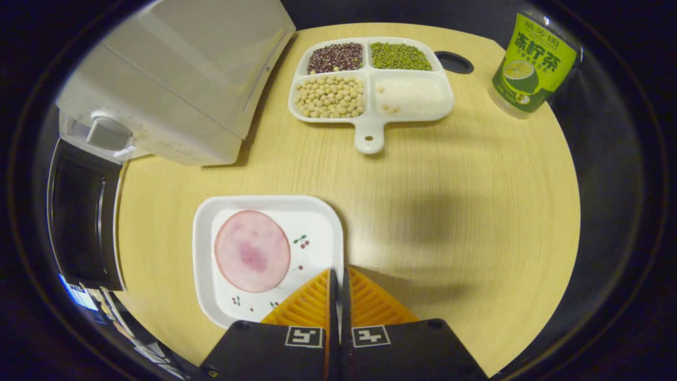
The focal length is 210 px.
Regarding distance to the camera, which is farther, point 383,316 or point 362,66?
point 362,66

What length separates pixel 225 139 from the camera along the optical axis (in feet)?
0.497

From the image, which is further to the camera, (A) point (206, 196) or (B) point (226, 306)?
(A) point (206, 196)

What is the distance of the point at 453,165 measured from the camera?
14.4 cm

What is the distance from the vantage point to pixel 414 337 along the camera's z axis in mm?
53

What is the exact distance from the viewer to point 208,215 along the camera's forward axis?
0.166m

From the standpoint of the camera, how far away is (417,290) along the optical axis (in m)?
0.125

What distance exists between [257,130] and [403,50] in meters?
0.199

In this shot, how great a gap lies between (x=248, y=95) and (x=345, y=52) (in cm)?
12.6

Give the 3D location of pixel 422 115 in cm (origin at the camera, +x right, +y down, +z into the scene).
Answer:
(6.9, -7.0, 14.7)

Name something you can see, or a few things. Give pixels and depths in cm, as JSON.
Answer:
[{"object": "ham slice", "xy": [252, 251], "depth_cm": 15.3}]

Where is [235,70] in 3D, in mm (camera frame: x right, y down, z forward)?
(-96, -129, 139)

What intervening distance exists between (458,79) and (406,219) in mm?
188

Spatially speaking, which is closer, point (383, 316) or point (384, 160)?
point (383, 316)

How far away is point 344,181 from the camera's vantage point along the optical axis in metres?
0.159

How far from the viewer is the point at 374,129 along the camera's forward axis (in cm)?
14.5

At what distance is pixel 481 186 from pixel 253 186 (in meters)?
0.201

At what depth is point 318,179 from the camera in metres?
0.164
